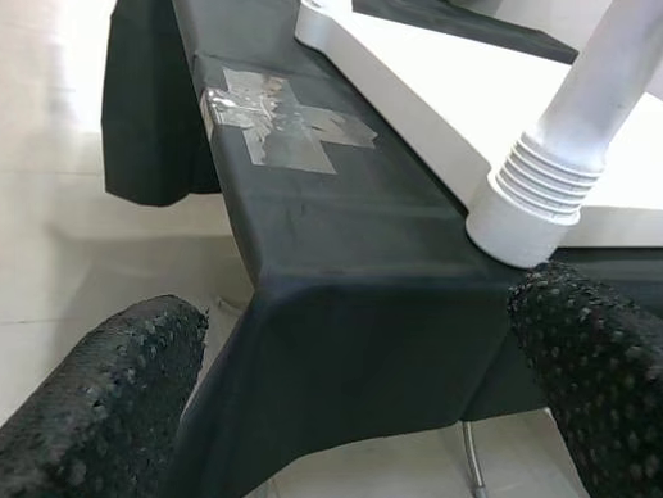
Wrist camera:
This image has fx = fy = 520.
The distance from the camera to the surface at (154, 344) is 79 mm.
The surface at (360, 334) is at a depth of 270 mm.
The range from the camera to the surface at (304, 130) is 385 mm.
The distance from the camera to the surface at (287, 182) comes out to 312 mm.
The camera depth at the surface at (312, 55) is 543 mm.
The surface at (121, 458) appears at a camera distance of 66 mm.
